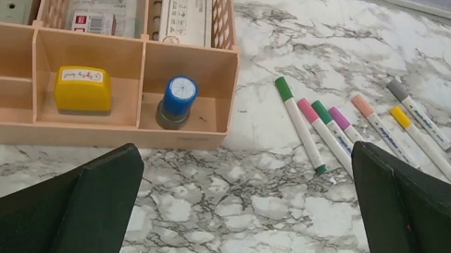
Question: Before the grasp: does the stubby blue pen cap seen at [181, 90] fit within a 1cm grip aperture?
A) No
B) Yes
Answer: A)

